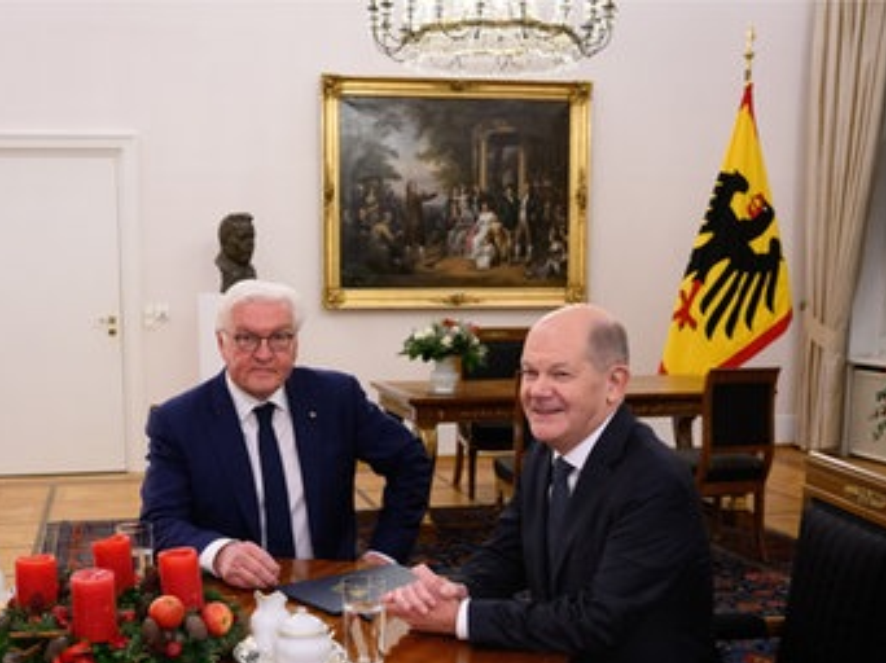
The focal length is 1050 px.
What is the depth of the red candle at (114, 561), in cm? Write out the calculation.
Opposite edges: (110, 535), (119, 594)
Physical size ≈ 10.6 cm
Size in pixels = sqrt((119 - 110)^2 + (594 - 535)^2) = 60 px
Distance from the camera = focal length * physical size / size in pixels = 1050 * 10.6 / 60 = 185.5 cm
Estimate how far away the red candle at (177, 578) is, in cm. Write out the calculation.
Opposite edges: (188, 548), (188, 610)
Physical size ≈ 10.6 cm
Size in pixels = 610 - 548 = 62 px
Distance from the camera = focal length * physical size / size in pixels = 1050 * 10.6 / 62 = 179.5 cm
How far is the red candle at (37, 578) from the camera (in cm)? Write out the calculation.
Opposite edges: (37, 553), (37, 609)
Physical size ≈ 9.6 cm
Size in pixels = 609 - 553 = 56 px
Distance from the camera = focal length * physical size / size in pixels = 1050 * 9.6 / 56 = 180.0 cm
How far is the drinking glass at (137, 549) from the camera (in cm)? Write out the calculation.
Opposite edges: (122, 521), (145, 578)
Physical size ≈ 11.4 cm
Size in pixels = sqrt((145 - 122)^2 + (578 - 521)^2) = 61 px
Distance from the camera = focal length * physical size / size in pixels = 1050 * 11.4 / 61 = 196.2 cm
